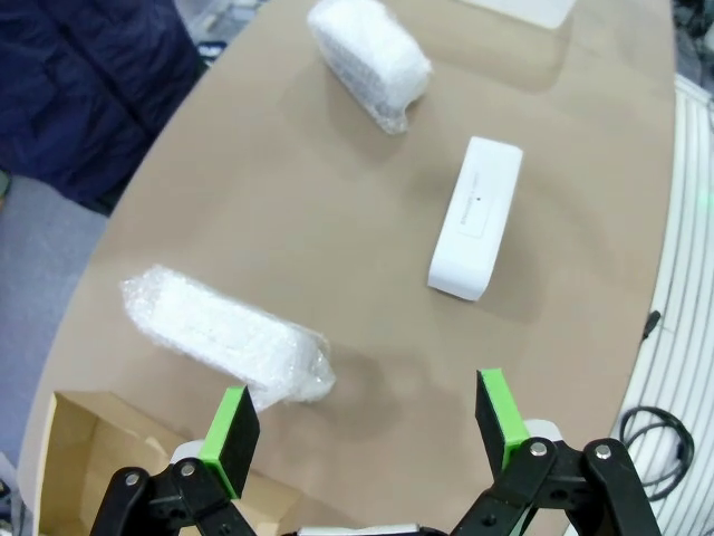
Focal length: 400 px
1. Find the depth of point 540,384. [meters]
I'd say 0.340 m.
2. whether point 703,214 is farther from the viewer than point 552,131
yes
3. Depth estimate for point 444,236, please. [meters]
The depth is 0.310 m.
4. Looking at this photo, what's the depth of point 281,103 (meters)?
It's 0.439 m away.
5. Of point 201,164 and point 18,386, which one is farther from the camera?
Point 18,386 sits farther back.
